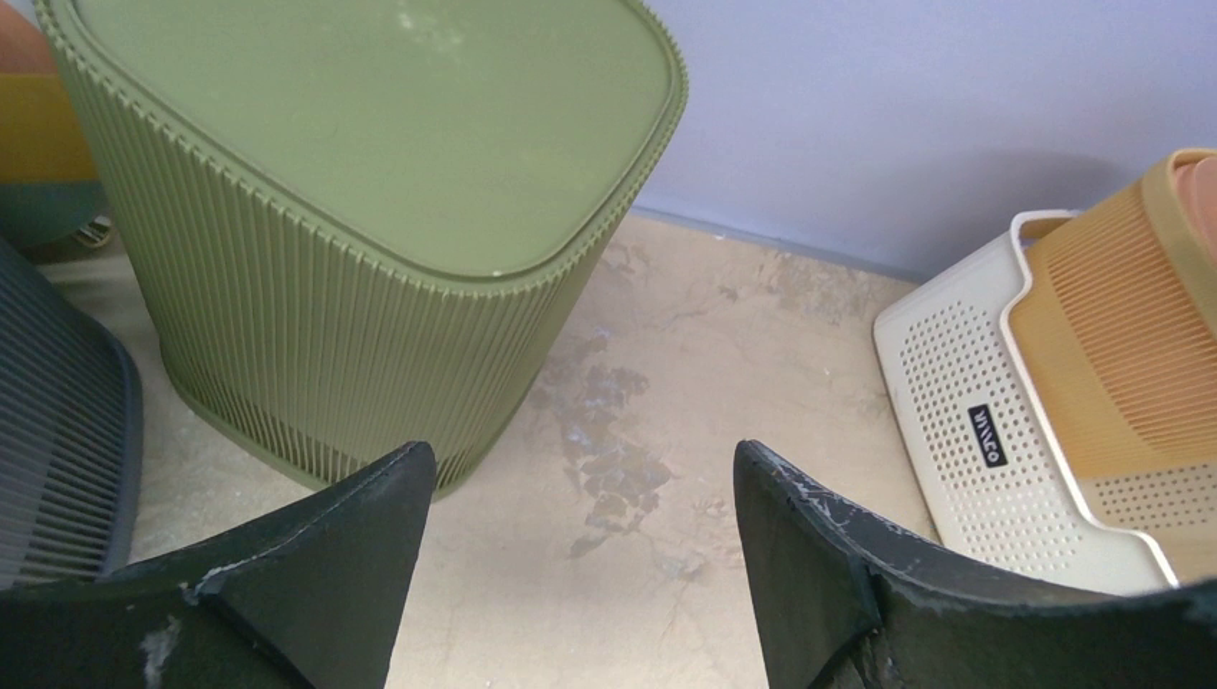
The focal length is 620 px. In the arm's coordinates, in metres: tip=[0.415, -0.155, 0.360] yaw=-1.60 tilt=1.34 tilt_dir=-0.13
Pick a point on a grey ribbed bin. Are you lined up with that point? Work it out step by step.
Grey ribbed bin: pixel (69, 379)
Where the gripper would land if lowered vertically: (411, 591)
Gap right in the picture: about -0.197 m
Gap up in the picture: about 0.083 m
Picture right, in the arm's axes = (cos(yaw), sin(yaw)) = (cos(-1.60), sin(-1.60)) = (-0.029, -1.000)
Picture up, in the arm's axes = (-sin(yaw), cos(yaw)) = (1.000, -0.029)
Move = gap right * picture right + gap up * picture up = -0.197 * (-0.029, -1.000) + 0.083 * (1.000, -0.029) = (0.089, 0.195) m
Goal = tip + move = (0.415, -0.155) + (0.089, 0.195) = (0.504, 0.040) m
Distance to move = sqrt(0.089^2 + 0.195^2) = 0.214 m
Lined up (within 0.02 m)? 0.214 >= 0.02, so no
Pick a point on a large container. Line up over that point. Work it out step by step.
Large container: pixel (378, 158)
Where the gripper would land if lowered vertically: (411, 591)
Gap right in the picture: about -0.063 m
Gap up in the picture: about 0.105 m
Picture right, in the arm's axes = (cos(yaw), sin(yaw)) = (cos(-1.60), sin(-1.60)) = (-0.029, -1.000)
Picture up, in the arm's axes = (-sin(yaw), cos(yaw)) = (1.000, -0.029)
Move = gap right * picture right + gap up * picture up = -0.063 * (-0.029, -1.000) + 0.105 * (1.000, -0.029) = (0.107, 0.060) m
Goal = tip + move = (0.415, -0.155) + (0.107, 0.060) = (0.522, -0.095) m
Distance to move = sqrt(0.107^2 + 0.060^2) = 0.123 m
Lined up already (within 0.02 m)? 0.123 >= 0.02, so no
